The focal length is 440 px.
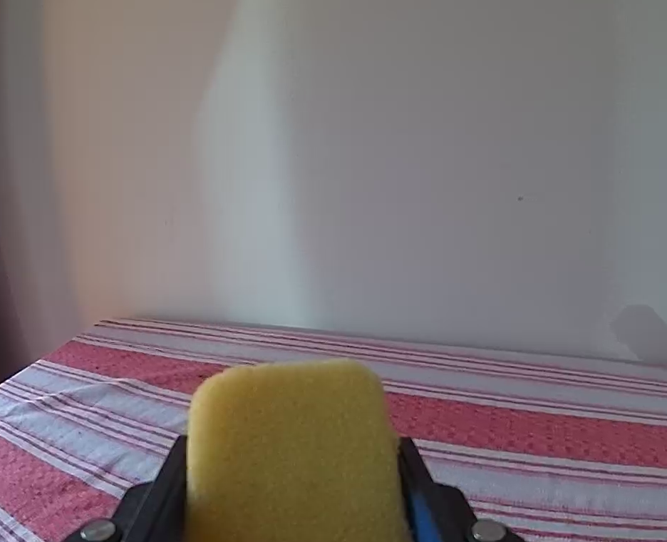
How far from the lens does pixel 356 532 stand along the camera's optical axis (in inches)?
3.09

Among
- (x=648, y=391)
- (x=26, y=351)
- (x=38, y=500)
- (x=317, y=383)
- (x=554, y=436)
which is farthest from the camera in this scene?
(x=26, y=351)

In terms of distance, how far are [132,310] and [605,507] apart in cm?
53.4

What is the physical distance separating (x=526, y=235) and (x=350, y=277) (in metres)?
0.167

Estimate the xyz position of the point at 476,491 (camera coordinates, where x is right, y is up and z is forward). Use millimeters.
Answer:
(81, -117, 208)

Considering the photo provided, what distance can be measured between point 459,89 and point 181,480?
34.7 cm

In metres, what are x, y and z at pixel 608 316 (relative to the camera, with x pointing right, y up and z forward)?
(0.251, -0.031, 0.340)

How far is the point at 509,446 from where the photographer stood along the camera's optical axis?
244 mm

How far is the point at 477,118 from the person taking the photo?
1.099 feet

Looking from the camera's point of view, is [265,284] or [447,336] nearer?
[447,336]

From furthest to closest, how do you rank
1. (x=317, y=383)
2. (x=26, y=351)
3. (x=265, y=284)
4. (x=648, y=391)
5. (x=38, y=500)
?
(x=26, y=351) > (x=265, y=284) > (x=648, y=391) > (x=38, y=500) > (x=317, y=383)

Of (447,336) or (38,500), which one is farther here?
(447,336)

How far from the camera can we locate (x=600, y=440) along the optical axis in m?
0.237

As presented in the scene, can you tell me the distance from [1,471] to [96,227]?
0.349m

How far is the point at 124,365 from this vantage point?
36.9 cm

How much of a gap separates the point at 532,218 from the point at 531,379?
133 mm

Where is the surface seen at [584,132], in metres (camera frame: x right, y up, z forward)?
(0.208, 0.122, 0.308)

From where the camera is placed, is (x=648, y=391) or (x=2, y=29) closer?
(x=648, y=391)

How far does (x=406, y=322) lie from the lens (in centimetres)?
40.6

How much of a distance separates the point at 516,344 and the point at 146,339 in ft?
1.219

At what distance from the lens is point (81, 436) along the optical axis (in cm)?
26.1

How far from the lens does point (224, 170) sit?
1.381ft

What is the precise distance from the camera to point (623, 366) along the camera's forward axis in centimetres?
32.7
